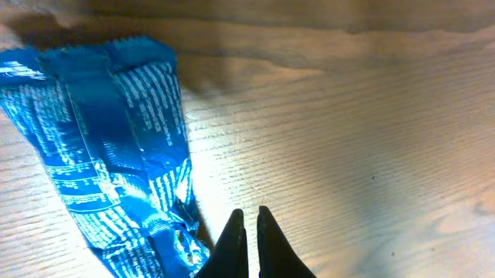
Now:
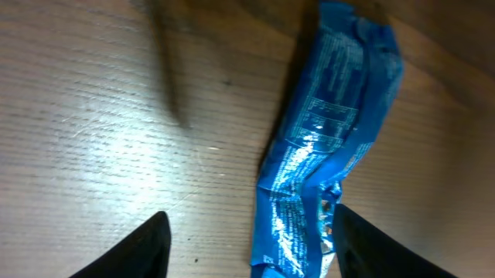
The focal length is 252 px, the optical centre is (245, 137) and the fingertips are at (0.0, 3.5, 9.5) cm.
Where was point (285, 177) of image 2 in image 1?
[102, 235]
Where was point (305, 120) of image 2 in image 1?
[60, 188]
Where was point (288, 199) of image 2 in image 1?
[128, 248]
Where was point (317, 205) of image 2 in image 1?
[172, 236]
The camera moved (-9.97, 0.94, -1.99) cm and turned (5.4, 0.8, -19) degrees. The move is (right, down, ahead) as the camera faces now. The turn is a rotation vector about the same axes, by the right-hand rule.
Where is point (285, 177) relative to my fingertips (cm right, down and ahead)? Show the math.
Match in image 1: (102, 235)
Lens distortion: small
With the camera's turn undone = (102, 235) rotated by (-5.4, -0.8, 19) degrees = (63, 208)
Shift in x = 63 - 285 = -222 px
Pixels from centre = 63 - 245 = -182 px
Depth = (focal length · move right - pixels from centre · move ahead) / shift = (252 · (-9.97) - (-182) · (-1.99)) / (-222) = (-2512.44 - 362.18) / (-222) = -2874.62 / (-222) = 12.9 cm
Right of the camera = (x - centre x) · depth / focal length = (285 - 245) · 12.9 / 252 = 2.0 cm
Down from the camera = (y - centre y) · depth / focal length = (177 - 137) · 12.9 / 252 = 2.0 cm
From the fingertips = (right, down, depth) - fingertips = (2.0, 2.0, 12.9) - (0.0, 3.5, 9.5) = (2.0, -1.5, 3.4) cm
If I closed now, would that point be between the fingertips? no
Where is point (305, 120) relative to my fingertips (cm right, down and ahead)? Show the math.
Match in image 1: (60, 188)
Lens distortion: small
With the camera's turn undone = (60, 188) rotated by (-5.4, -0.8, 19) degrees = (42, 148)
Shift in x = 42 - 305 = -263 px
Pixels from centre = 42 - 245 = -203 px
Depth = (focal length · move right - pixels from centre · move ahead) / shift = (252 · (-9.97) - (-203) · (-1.99)) / (-263) = (-2512.44 - 403.97) / (-263) = -2916.41 / (-263) = 11.1 cm
Right of the camera = (x - centre x) · depth / focal length = (305 - 245) · 11.1 / 252 = 2.6 cm
Down from the camera = (y - centre y) · depth / focal length = (120 - 137) · 11.1 / 252 = -0.7 cm
From the fingertips = (right, down, depth) - fingertips = (2.6, -0.7, 11.1) - (0.0, 3.5, 9.5) = (2.6, -4.2, 1.6) cm
If I closed now, would that point be between the fingertips? no
